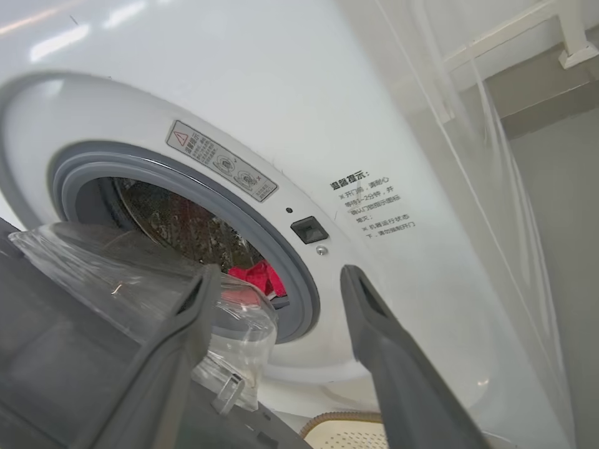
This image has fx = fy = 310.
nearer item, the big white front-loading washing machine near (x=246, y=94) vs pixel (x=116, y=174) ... big white front-loading washing machine near (x=246, y=94)
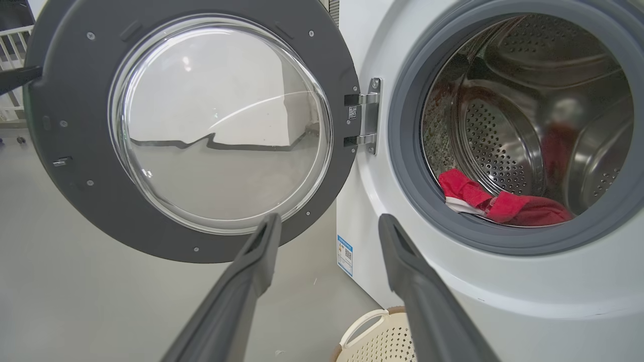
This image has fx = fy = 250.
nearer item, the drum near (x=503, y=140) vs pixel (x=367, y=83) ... pixel (x=367, y=83)
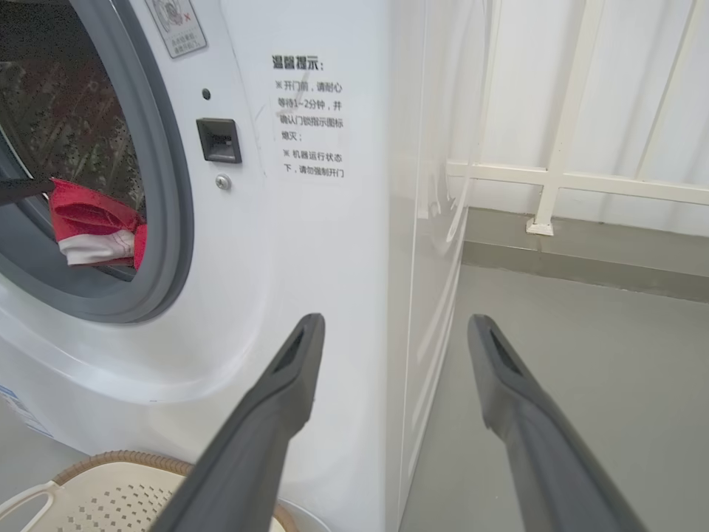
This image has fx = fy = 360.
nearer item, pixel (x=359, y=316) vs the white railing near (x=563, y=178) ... pixel (x=359, y=316)
